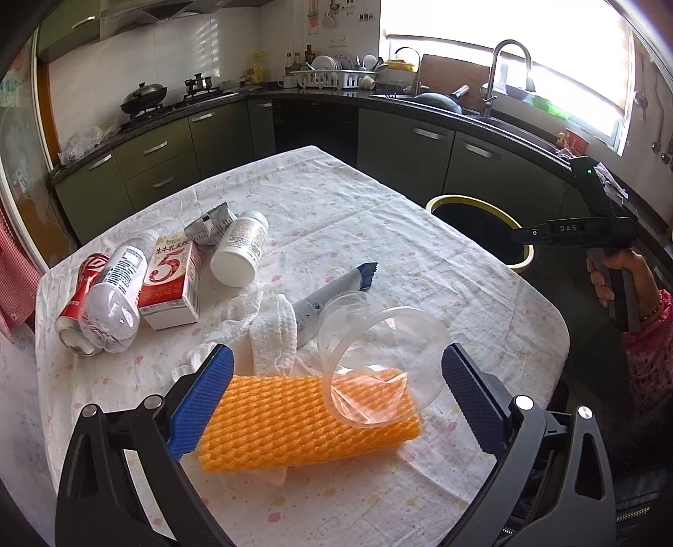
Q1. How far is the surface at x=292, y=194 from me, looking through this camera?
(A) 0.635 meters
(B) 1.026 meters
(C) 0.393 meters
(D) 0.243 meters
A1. (C)

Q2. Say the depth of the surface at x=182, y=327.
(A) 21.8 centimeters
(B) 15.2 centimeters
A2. (A)

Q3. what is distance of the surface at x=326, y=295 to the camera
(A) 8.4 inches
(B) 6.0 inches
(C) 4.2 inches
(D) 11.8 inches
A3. (A)

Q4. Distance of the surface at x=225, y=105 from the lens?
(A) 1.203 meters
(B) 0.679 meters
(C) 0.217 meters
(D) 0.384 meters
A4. (A)

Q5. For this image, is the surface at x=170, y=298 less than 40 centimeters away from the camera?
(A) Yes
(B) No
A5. (A)

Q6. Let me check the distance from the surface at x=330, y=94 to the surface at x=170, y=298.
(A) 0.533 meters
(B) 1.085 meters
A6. (B)

